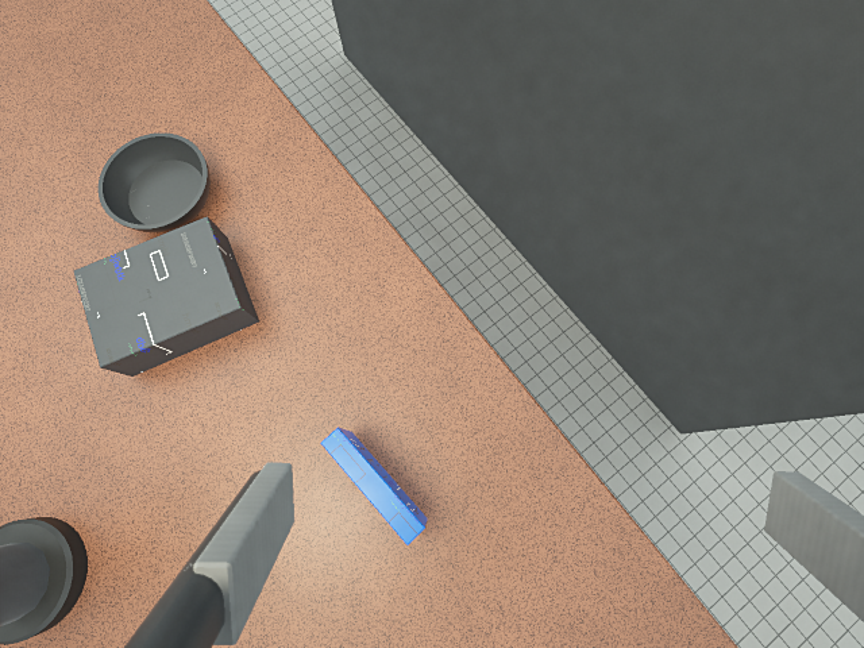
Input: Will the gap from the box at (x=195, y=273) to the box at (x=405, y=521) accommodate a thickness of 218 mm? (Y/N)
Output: N
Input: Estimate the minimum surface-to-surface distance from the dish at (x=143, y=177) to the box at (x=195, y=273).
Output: 20 mm
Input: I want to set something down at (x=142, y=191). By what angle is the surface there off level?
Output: 0°
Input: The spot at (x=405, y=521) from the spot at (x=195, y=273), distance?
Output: 272 mm
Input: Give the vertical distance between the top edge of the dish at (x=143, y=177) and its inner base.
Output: 25 mm
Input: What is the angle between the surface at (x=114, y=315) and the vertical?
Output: 90°
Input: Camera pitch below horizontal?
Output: 74°
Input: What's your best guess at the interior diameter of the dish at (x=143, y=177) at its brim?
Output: 96 mm
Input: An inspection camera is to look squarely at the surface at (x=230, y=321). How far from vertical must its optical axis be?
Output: 90°
